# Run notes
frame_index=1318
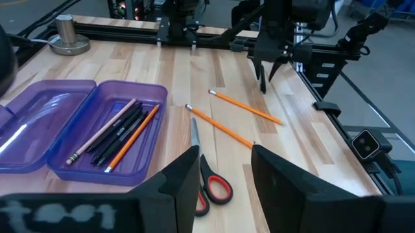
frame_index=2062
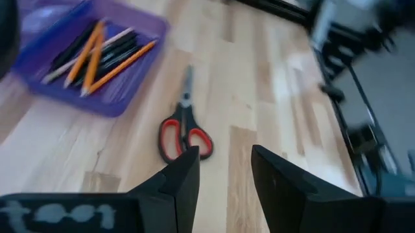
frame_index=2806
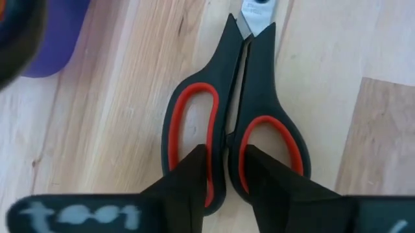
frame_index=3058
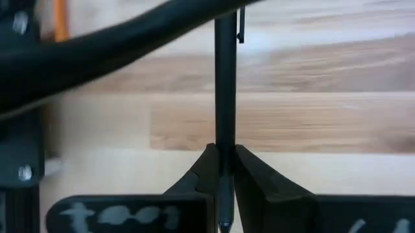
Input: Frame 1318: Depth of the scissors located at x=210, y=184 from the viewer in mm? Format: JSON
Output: {"estimate_mm": 323}
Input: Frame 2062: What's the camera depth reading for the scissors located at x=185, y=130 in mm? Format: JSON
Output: {"estimate_mm": 299}
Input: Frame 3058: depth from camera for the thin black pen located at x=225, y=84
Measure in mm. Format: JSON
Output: {"estimate_mm": 91}
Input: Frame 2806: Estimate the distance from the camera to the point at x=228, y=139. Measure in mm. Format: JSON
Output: {"estimate_mm": 103}
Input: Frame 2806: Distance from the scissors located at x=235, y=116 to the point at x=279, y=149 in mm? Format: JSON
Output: {"estimate_mm": 27}
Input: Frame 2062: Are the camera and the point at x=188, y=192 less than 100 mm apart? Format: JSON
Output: {"estimate": true}
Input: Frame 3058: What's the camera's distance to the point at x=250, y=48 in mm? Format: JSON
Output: {"estimate_mm": 154}
